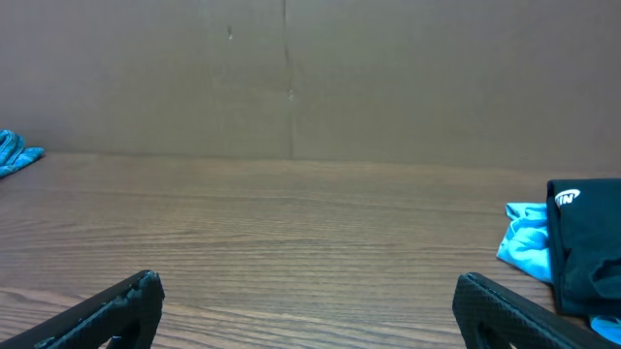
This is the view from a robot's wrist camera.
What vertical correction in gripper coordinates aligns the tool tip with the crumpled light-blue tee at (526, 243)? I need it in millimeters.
Shift 152mm down.
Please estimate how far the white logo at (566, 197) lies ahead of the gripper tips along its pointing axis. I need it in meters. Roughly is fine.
0.24m along the approach axis.
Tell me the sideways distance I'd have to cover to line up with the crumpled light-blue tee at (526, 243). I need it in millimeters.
Around 250mm to the right.
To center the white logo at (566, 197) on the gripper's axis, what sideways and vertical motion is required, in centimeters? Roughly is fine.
Go 29cm to the right and 10cm down.
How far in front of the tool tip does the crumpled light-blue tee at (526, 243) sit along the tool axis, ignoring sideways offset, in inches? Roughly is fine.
Roughly 9in.
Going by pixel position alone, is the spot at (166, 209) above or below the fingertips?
The spot at (166, 209) appears above the fingertips in the image.
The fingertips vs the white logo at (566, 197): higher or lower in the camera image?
In the camera image, the fingertips appear lower than the white logo at (566, 197).
